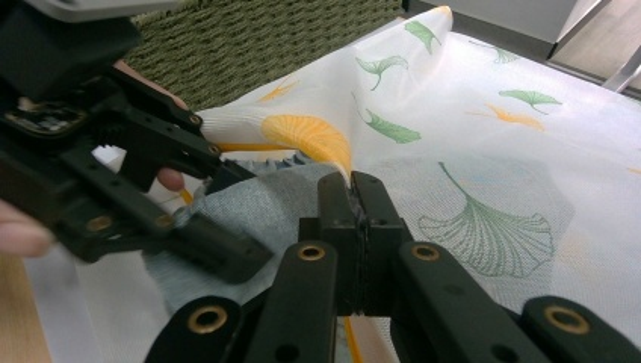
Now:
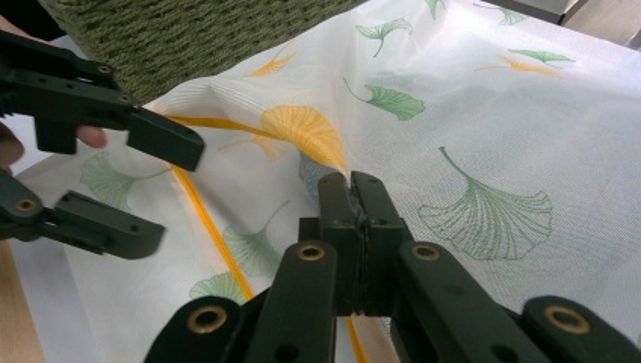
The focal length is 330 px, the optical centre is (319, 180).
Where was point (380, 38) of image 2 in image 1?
[377, 73]
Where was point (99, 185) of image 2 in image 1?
hidden
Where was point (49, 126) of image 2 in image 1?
moved
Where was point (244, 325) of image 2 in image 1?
on the gripper
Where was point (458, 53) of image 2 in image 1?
[455, 87]
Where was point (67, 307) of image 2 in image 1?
[77, 328]
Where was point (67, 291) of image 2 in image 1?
[78, 311]
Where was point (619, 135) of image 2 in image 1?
[605, 169]
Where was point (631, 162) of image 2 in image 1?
[617, 195]
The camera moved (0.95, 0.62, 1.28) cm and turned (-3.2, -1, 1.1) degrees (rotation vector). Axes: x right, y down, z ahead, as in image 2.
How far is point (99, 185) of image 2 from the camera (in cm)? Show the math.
Same point in image 1: hidden, so can't triangulate
Depth by eye ≈ 27.7 cm
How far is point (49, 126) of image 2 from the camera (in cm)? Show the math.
Same point in image 1: it moved, so can't triangulate
Depth by eye ≈ 16.5 cm
